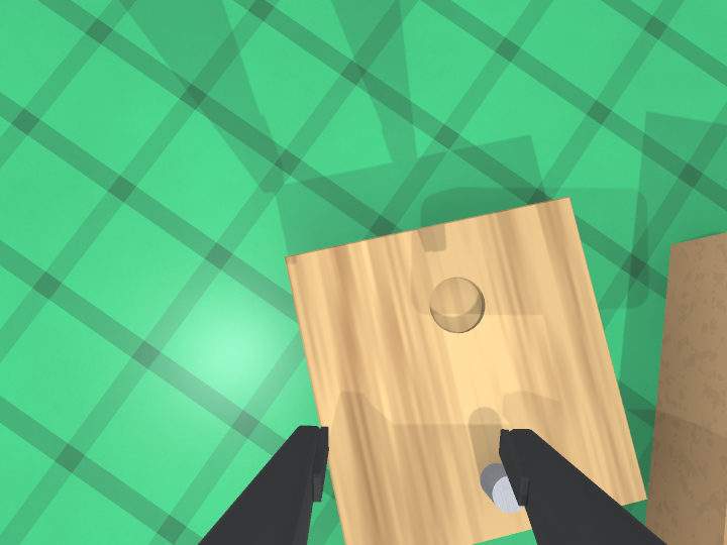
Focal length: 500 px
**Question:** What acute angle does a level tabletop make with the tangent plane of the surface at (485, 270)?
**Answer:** roughly 0°

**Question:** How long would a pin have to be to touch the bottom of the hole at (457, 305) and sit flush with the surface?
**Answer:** roughly 0.4 centimetres

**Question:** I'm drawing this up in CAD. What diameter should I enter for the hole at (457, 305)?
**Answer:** roughly 1.9 centimetres

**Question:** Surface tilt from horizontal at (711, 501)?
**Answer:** roughly 90°

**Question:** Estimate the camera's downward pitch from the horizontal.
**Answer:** roughly 84°

